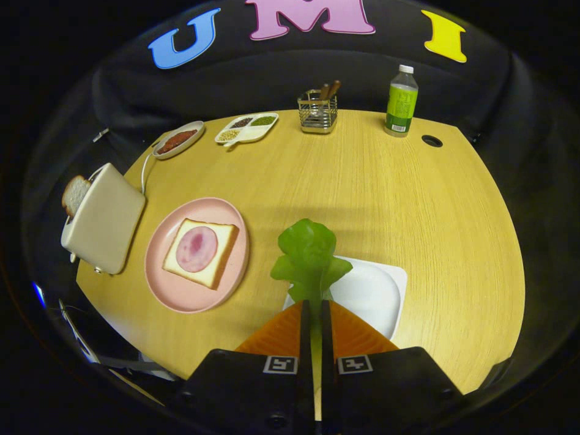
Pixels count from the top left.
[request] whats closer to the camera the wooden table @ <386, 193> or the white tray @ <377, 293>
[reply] The white tray.
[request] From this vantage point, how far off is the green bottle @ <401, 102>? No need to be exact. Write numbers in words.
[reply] Thirty centimetres.
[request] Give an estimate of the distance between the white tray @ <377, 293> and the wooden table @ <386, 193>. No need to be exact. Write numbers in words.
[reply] Nineteen centimetres.
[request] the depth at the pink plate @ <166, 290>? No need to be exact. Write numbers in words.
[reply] Twenty-six centimetres.
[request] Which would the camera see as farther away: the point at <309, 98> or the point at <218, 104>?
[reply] The point at <218, 104>.
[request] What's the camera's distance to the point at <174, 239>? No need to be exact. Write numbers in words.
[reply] Twenty-nine centimetres.
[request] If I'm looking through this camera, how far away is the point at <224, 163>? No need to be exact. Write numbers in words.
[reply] Forty-three centimetres.
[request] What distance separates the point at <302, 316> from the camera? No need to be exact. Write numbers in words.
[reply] Twelve centimetres.
